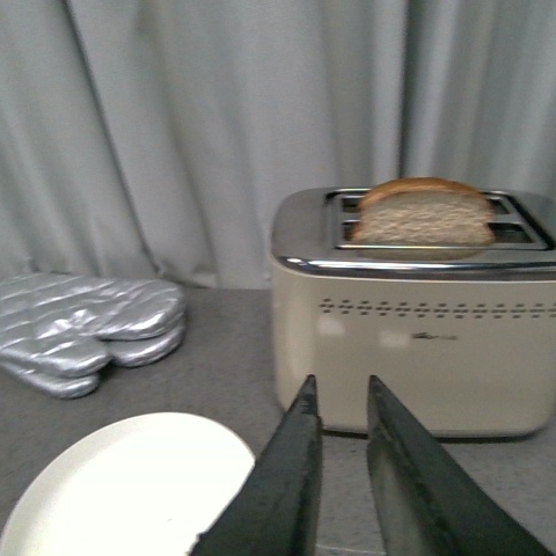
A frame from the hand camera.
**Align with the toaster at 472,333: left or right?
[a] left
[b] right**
b

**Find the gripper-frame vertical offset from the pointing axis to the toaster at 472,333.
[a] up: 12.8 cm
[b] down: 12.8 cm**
b

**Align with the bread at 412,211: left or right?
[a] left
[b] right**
b

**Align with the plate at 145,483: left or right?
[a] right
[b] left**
b

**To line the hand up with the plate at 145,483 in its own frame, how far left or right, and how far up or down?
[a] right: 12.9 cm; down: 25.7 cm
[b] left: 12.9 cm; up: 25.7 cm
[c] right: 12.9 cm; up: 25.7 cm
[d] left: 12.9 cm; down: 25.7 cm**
d

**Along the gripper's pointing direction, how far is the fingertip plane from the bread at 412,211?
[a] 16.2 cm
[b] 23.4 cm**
b

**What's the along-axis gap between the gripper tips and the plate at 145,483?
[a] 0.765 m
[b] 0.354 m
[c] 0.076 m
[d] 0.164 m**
d

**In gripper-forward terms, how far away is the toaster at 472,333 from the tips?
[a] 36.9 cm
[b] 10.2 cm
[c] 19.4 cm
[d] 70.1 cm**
c

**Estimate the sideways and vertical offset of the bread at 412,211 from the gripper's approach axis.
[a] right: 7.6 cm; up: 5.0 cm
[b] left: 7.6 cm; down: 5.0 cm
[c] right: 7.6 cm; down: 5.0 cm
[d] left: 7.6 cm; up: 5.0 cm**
c

